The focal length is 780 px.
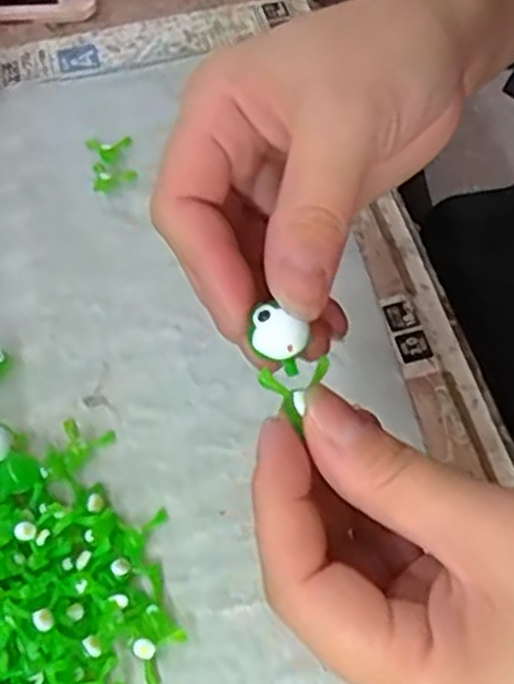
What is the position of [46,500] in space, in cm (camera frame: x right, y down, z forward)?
(-7.3, 5.5, 28.1)

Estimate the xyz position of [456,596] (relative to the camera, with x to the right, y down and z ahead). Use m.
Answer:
(0.041, 0.052, 0.163)

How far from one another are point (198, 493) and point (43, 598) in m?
0.062

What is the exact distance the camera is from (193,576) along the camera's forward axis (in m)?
0.276

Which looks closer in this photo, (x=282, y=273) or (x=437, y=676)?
(x=437, y=676)

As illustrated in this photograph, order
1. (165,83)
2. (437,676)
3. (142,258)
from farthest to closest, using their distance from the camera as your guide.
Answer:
1. (165,83)
2. (142,258)
3. (437,676)

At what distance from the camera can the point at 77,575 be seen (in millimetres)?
268

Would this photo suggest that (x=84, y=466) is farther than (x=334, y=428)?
Yes

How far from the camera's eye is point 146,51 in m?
0.392

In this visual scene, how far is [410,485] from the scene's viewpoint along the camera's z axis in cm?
17.3

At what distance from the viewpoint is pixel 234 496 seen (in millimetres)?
288

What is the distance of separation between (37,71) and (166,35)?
0.068 m

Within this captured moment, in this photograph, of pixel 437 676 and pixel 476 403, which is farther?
pixel 476 403

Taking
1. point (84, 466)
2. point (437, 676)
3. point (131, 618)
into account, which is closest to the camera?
point (437, 676)

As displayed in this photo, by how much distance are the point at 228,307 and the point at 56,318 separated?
0.503 ft

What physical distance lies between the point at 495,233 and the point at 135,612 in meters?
0.267

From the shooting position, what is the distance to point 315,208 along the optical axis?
189 mm

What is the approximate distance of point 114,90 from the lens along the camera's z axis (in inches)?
14.90

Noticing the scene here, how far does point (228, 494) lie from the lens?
289mm

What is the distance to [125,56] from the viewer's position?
390mm

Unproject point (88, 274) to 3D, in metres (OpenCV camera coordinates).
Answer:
(-0.072, -0.029, 0.333)

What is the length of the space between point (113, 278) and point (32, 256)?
0.038 m

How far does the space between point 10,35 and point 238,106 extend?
258mm
